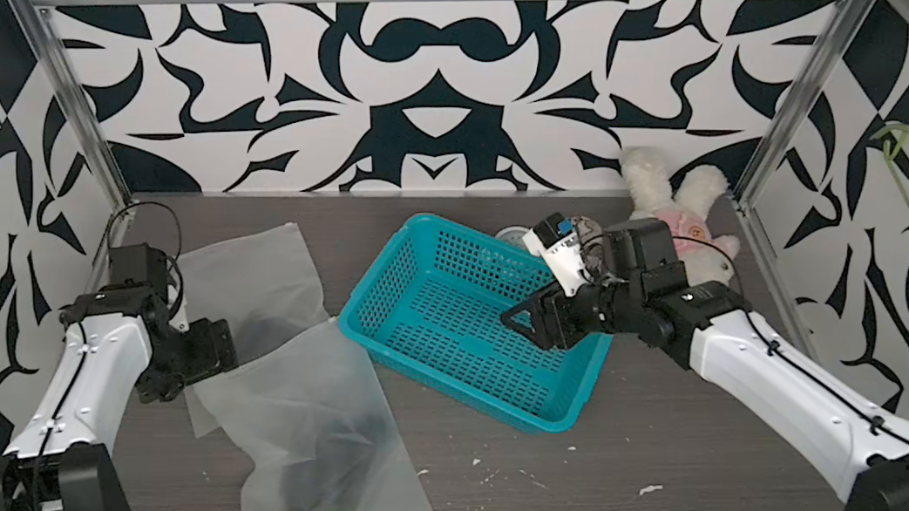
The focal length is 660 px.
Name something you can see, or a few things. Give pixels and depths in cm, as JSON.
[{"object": "green tube hoop", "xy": [905, 130], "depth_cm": 85.1}]
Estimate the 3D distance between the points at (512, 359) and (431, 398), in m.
0.143
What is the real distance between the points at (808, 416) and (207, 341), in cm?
61.8
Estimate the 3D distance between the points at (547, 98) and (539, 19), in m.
0.147
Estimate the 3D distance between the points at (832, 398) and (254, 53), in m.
0.890
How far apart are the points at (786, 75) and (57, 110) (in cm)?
118.5
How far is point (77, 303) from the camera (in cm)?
62.3
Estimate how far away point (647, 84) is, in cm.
109.1
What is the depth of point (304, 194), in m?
1.248
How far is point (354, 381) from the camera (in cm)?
95.5
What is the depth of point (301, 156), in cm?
119.9
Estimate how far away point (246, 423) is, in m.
0.858
